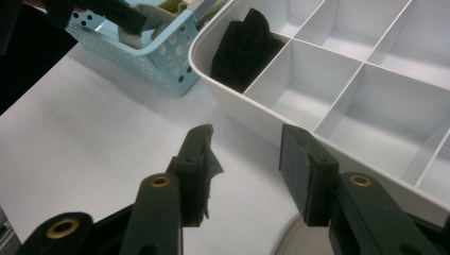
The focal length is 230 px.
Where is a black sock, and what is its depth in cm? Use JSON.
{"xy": [244, 48], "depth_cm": 19.5}
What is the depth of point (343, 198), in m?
0.07
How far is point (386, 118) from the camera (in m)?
0.20
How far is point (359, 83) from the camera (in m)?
0.18
